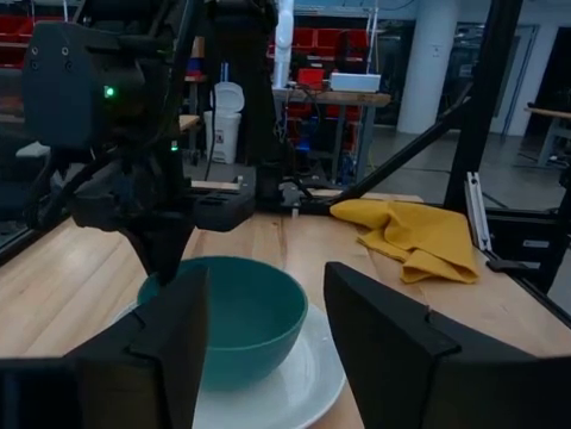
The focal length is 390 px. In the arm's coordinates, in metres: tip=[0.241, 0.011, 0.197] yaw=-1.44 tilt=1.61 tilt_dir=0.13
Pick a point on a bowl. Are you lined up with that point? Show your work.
Bowl: at (239, 312)
Going straight down, the gripper lands: below the image
Offset right in the image ≈ 0.005 m
Offset up in the image ≈ 0.255 m
Image right, in the arm's axes = (cos(yaw), sin(yaw)) = (cos(-1.44), sin(-1.44)) = (0.130, -0.991)
Image up, in the arm's axes = (-sin(yaw), cos(yaw)) = (0.991, 0.130)
Move = offset right × image right + offset up × image up = 0.005 × (0.130, -0.991) + 0.255 × (0.991, 0.130) = (0.253, 0.028) m
Goal = tip + move = (0.241, 0.011) + (0.253, 0.028) = (0.494, 0.039) m
Length of the move = √(0.253² + 0.028²) = 0.255 m
Lined up (within 0.02 m)? 0.255 ≥ 0.02, so no
